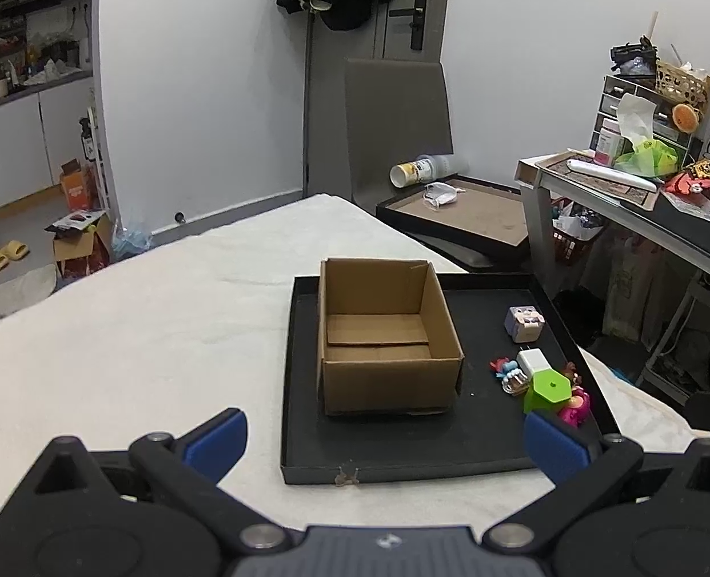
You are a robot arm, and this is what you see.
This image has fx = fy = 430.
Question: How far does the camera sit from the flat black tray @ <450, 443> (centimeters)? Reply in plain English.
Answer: 44.2 cm.

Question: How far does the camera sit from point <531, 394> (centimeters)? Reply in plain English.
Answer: 45.5 cm.

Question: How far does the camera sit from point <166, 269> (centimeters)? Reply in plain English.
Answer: 71.8 cm.

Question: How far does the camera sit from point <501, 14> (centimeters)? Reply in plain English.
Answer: 92.9 cm.

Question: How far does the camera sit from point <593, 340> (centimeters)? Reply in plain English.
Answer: 89.4 cm.

